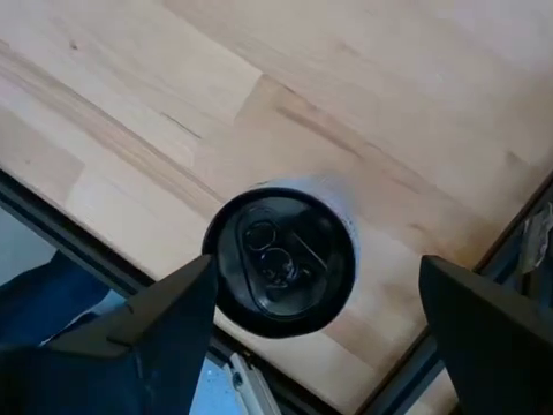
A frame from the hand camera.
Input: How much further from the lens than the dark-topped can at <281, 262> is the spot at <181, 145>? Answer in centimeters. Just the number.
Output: 17.0
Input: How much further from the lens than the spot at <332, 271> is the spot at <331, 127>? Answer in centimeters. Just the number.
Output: 14.4
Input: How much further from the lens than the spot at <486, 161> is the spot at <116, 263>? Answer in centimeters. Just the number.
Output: 7.4
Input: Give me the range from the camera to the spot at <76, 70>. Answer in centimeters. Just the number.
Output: 31.2
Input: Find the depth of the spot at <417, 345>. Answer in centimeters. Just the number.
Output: 28.2
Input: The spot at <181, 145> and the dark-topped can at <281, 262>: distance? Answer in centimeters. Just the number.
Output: 19.9
